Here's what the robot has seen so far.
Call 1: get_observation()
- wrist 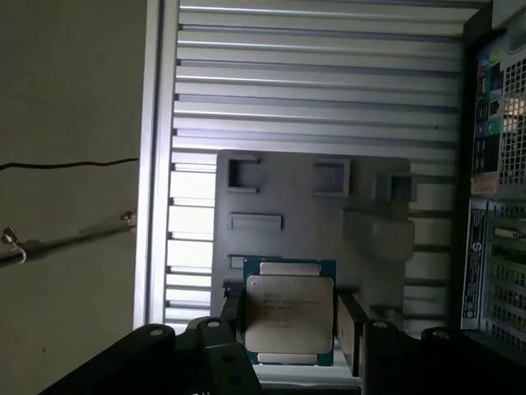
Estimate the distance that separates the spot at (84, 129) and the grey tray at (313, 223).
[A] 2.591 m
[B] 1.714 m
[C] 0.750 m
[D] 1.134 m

[D] 1.134 m

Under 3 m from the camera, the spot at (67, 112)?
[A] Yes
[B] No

[A] Yes

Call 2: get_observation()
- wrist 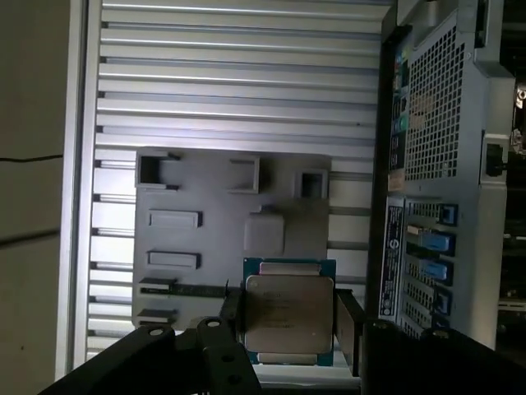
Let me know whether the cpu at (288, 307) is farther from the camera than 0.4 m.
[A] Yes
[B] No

[B] No

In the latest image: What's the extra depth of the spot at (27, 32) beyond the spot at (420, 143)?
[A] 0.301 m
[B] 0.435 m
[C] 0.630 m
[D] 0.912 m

[D] 0.912 m

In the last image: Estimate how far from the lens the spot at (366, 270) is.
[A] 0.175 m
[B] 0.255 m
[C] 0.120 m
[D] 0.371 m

[D] 0.371 m

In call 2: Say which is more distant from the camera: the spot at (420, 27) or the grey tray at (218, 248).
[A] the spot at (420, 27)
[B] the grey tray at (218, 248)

[B] the grey tray at (218, 248)

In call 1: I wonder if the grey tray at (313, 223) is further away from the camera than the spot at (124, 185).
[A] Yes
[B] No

[B] No

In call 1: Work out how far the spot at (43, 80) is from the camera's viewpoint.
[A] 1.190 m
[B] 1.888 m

[A] 1.190 m

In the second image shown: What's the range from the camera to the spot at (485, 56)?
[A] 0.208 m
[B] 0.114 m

[A] 0.208 m

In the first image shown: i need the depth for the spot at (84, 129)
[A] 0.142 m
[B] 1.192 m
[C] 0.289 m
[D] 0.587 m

[B] 1.192 m

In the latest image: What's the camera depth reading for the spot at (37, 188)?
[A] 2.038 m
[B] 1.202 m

[B] 1.202 m

